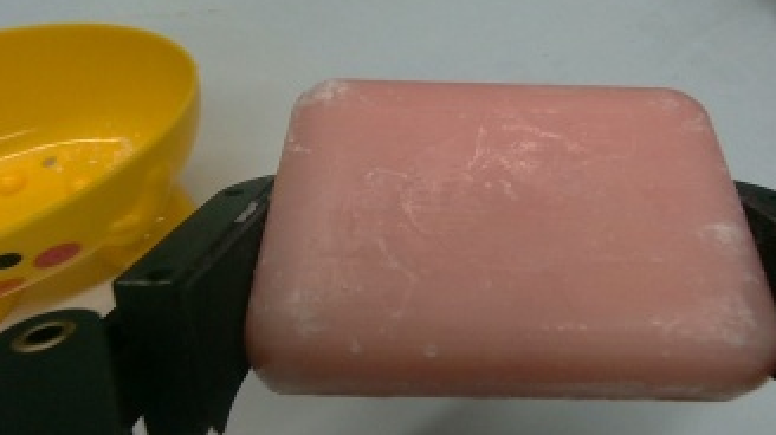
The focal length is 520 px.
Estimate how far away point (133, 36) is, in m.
0.15
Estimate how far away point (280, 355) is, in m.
0.07
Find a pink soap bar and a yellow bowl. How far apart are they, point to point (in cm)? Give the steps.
Pink soap bar: at (509, 254), depth ≈ 7.3 cm
Yellow bowl: at (69, 100), depth ≈ 16.0 cm
Offset across the image ≈ 13.2 cm
Depth offset = 16.0 - 7.3 = 8.7 cm
Distance = √(offset across the image² + depth offset²) = √(13.2² + 8.7²) = 15.8 cm
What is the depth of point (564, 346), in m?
0.07
